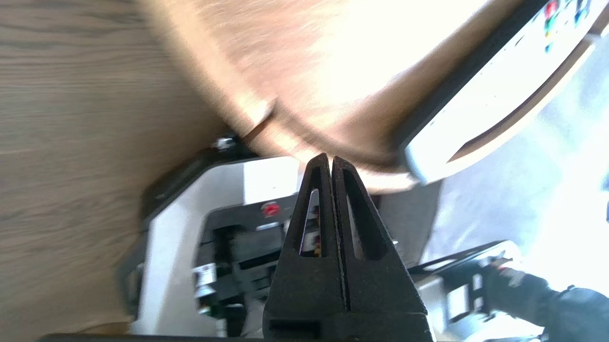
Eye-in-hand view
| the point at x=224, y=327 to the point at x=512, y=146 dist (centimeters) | 77.7 |
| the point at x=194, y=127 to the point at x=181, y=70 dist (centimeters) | 13.8 |
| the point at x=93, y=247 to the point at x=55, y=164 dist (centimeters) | 24.7 |
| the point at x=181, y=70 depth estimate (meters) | 0.690 |
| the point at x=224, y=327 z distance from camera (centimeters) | 77.1 |
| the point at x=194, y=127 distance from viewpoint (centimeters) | 76.6 |
